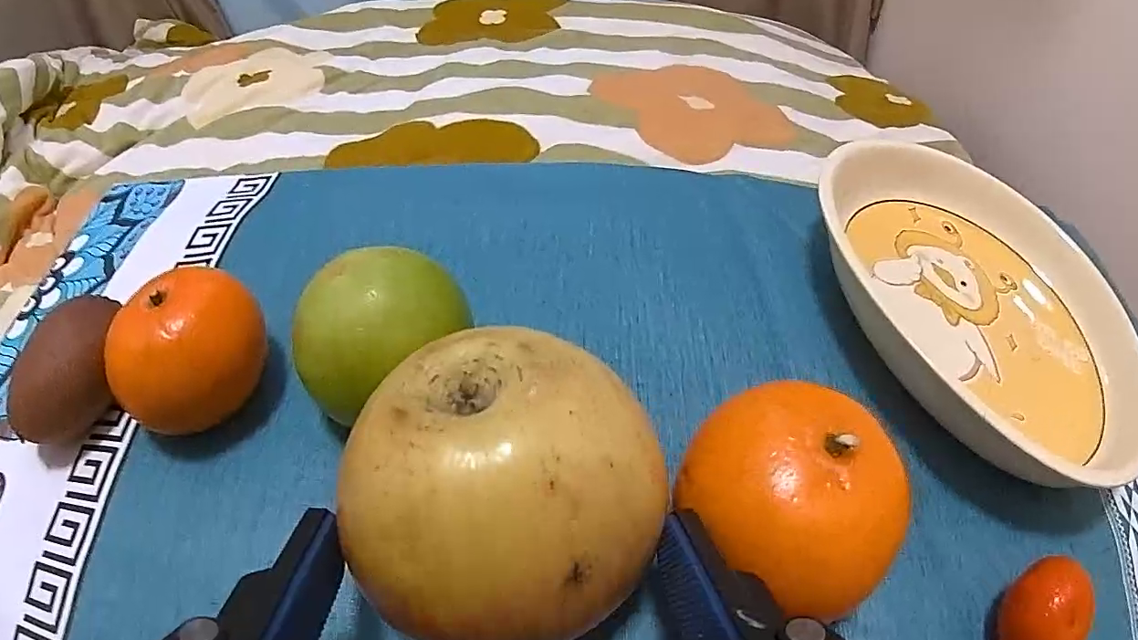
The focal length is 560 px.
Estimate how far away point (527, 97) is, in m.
0.68
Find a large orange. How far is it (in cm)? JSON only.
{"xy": [793, 475], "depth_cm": 10.0}
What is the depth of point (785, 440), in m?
0.10
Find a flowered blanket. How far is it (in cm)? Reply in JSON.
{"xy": [478, 78], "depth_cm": 72.8}
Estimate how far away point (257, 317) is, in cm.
16.5
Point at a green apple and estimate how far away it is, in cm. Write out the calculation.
Location: (371, 306)
Opposite edges: (299, 376), (436, 264)
Apparent size = √((436 - 299)² + (376 - 264)²) = 177 px
True size ≈ 4.8 cm
Depth = focal length × true size / apparent size = 560 × 4.8 / 177 = 15.2 cm
